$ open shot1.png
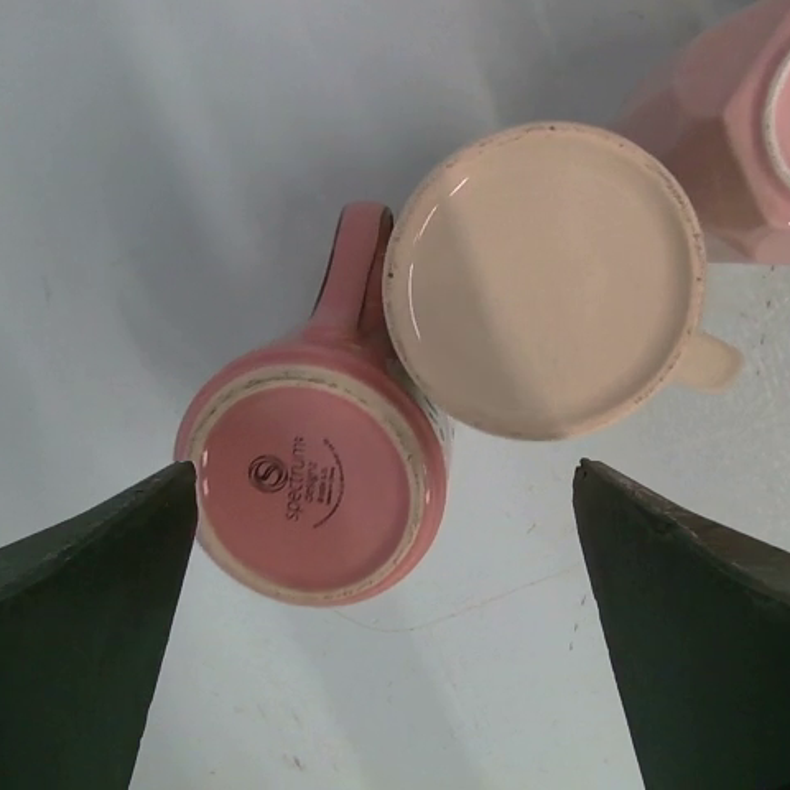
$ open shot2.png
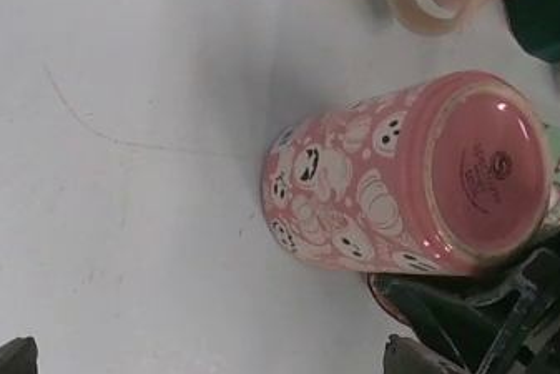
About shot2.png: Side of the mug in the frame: right.
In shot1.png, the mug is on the right.
